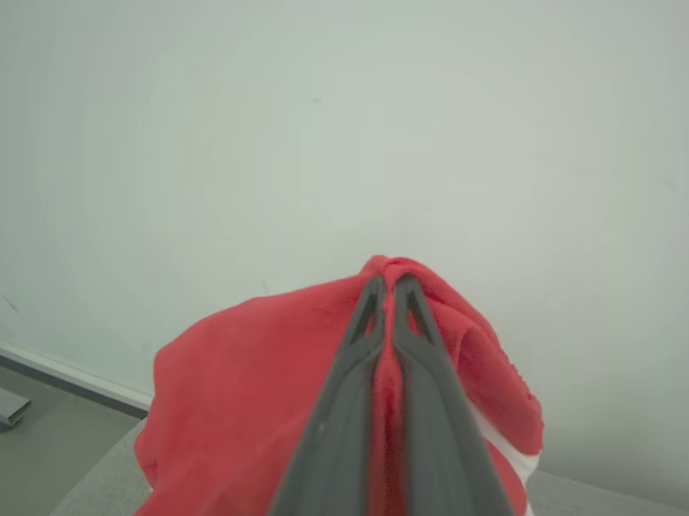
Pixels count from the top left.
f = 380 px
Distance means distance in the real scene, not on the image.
Measured point to point, pixel (122,147) and pixel (373,15) are 29.3 centimeters apart.
Measured point to point, pixel (381,237) and pixel (552,39) are 22.7 centimeters apart.
Measured point to point, pixel (198,106) and pixel (660,185) are 44.0 centimeters apart.
Relative to the camera, pixel (198,106) sits at a depth of 38.8 centimeters.
In camera coordinates, pixel (417,174) has a depth of 35.8 centimeters.
Pixel (381,237) is at a depth of 38.9 centimeters.
Out of pixel (552,39) and pixel (122,147), the one further from the camera is pixel (122,147).
